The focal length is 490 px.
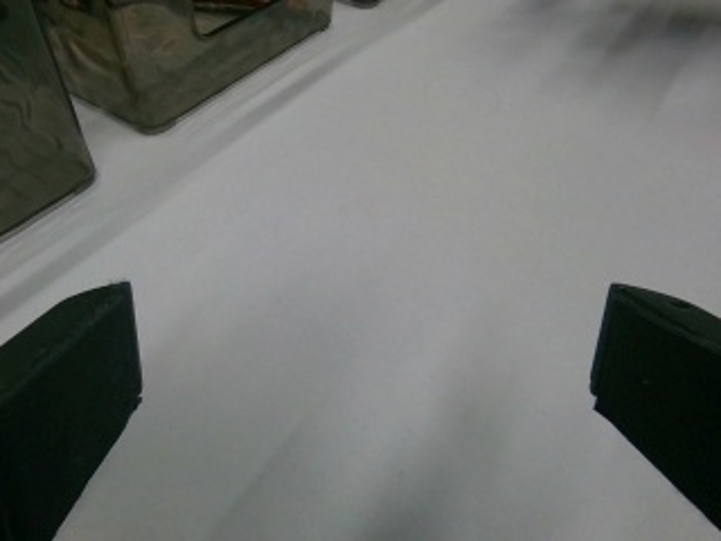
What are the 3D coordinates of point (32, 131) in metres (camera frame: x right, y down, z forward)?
(-0.116, -0.049, 0.163)

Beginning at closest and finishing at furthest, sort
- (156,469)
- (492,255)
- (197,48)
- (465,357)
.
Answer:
(156,469) → (465,357) → (492,255) → (197,48)

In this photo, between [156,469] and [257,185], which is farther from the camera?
[257,185]

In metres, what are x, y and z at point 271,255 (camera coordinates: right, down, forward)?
(-0.034, -0.006, 0.183)

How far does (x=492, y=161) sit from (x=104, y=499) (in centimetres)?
20.0

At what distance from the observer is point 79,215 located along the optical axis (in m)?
0.187

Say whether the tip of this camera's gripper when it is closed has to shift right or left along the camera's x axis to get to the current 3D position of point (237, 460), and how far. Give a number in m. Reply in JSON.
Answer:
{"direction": "left", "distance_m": 0.035}

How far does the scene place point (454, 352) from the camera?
0.163 metres

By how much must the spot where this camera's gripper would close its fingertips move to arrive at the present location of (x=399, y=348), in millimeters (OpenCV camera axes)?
(12, 18, 49)

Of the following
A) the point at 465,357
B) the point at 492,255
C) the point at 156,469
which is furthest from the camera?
the point at 492,255

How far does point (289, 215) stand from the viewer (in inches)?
7.77

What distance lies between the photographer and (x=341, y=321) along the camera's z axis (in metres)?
0.167

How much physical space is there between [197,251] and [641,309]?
0.147 metres

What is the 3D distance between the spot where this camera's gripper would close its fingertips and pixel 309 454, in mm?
52

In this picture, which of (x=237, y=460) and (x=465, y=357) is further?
(x=465, y=357)

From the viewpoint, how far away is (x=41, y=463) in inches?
2.28

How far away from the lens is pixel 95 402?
7.0 centimetres

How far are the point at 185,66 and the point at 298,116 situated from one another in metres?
0.057

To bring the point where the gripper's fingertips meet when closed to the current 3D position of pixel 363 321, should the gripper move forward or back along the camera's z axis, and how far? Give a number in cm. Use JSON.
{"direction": "forward", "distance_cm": 5.4}

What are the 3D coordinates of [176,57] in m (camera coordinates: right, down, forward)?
(-0.080, -0.093, 0.207)

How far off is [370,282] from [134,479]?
3.85 inches

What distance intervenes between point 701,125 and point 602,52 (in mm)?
78

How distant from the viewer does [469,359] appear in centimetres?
16.2

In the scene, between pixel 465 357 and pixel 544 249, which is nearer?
pixel 465 357

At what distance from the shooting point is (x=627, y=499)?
0.454 ft

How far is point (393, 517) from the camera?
0.423 feet

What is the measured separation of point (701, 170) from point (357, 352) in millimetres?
192
